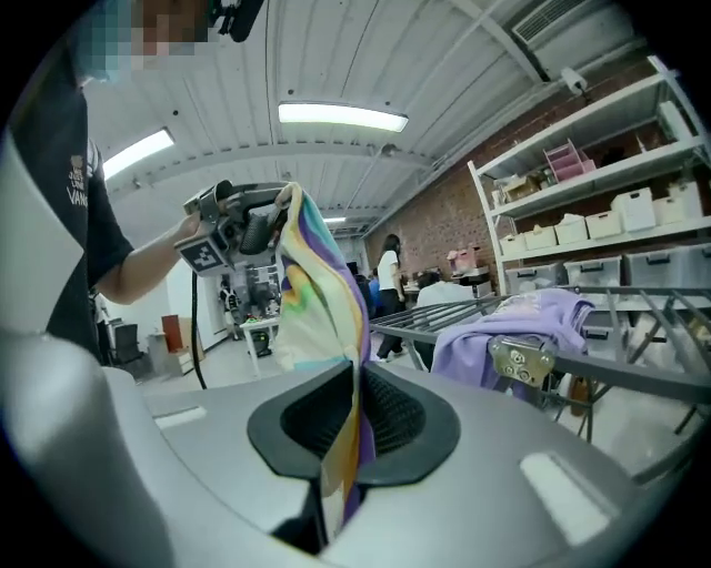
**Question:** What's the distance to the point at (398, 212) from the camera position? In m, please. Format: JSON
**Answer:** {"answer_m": 3.64}

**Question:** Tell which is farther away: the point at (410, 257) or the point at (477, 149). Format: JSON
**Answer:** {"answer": "point at (410, 257)"}

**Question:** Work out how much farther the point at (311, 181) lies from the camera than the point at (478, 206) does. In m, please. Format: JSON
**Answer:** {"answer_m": 0.74}

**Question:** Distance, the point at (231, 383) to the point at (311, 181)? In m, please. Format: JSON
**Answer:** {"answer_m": 3.32}

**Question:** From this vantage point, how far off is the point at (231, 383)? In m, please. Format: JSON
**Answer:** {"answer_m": 1.68}

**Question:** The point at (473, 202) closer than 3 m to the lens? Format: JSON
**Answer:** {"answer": true}

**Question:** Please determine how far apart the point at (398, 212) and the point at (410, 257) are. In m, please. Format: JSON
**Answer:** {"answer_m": 1.10}

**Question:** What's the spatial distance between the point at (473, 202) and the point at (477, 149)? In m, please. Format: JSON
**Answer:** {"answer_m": 0.74}

